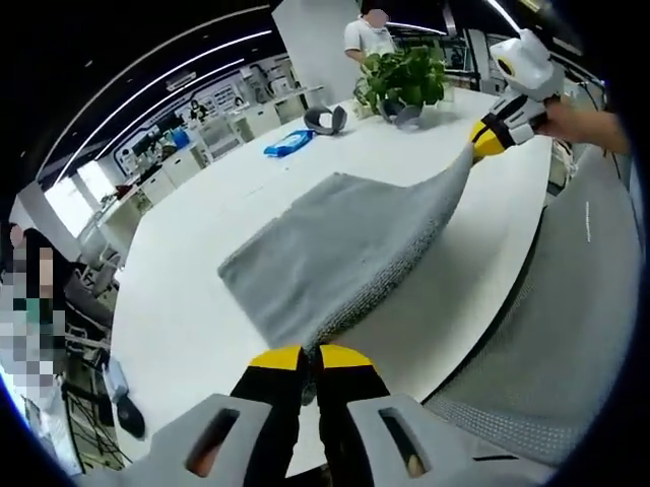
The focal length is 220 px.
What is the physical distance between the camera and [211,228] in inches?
19.38

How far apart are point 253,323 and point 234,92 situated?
6.62 metres

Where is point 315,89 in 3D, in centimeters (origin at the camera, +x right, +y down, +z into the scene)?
(-3.4, -235.4, 259.5)

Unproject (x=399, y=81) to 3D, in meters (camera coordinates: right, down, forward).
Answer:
(0.278, -0.561, 0.529)

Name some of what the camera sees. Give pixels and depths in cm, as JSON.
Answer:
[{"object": "grey towel", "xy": [340, 249], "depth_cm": 31.9}, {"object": "potted green plant", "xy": [400, 76], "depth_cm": 51.0}, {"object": "large white worktop", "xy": [183, 304], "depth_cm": 34.4}]

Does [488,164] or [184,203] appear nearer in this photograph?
[488,164]

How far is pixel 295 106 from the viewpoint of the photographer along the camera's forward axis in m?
3.44

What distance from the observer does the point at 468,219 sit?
0.29m

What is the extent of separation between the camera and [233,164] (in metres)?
0.80

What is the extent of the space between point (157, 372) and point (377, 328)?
373 mm

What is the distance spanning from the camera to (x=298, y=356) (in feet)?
0.30

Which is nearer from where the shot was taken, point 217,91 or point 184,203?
point 184,203

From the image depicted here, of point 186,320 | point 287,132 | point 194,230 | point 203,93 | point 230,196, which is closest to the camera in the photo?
point 186,320

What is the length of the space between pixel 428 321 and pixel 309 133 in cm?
72.6

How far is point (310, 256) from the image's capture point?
12.82 inches

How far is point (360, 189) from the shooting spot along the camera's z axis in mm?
412

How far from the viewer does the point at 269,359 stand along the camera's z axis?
0.286 feet

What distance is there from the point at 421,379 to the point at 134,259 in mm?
867
